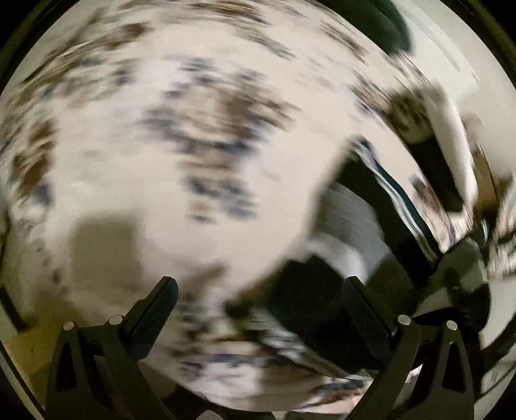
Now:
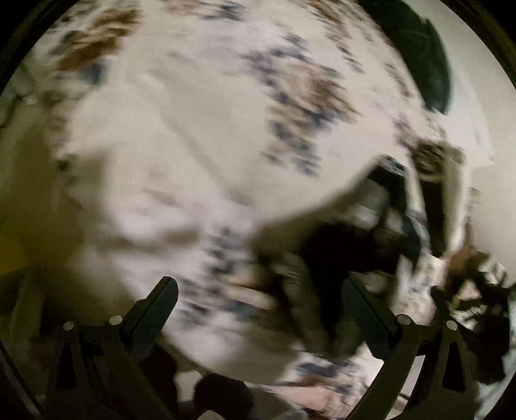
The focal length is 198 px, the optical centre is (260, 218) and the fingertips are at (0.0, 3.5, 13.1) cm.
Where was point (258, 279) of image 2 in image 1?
[235, 331]
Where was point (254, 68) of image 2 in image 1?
[152, 128]
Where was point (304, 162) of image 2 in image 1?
[236, 207]
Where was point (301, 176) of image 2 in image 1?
[237, 224]
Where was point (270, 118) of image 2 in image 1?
[182, 176]
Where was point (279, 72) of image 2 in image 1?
[181, 117]
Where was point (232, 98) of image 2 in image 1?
[142, 173]
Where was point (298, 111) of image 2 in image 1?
[212, 151]
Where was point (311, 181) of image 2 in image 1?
[251, 224]
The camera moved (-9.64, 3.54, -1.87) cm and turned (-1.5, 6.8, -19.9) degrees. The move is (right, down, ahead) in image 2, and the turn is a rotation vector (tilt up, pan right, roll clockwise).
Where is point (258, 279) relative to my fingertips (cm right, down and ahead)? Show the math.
In image 1: (235, 331)
Lens distortion: too large to triangulate
Depth by eye ≈ 21.3 cm
Right of the camera ≈ -0.2 cm
Down from the camera ≈ 6.8 cm
Offset = (right, down, depth) - fingertips = (-0.2, 6.8, 21.3) - (0.0, 3.5, 13.1) = (-0.2, 3.3, 8.2) cm
If I closed now, would that point be between the fingertips? no
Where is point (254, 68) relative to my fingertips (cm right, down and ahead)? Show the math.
In image 1: (152, 128)
Lens distortion: too large to triangulate
Depth by eye ≈ 19.6 cm
Right of the camera ≈ -0.7 cm
Down from the camera ≈ -18.9 cm
Offset = (right, down, depth) - fingertips = (-0.7, -18.9, 19.6) - (0.0, 3.5, 13.1) = (-0.7, -22.4, 6.5) cm
If I closed now, would that point be between the fingertips? no
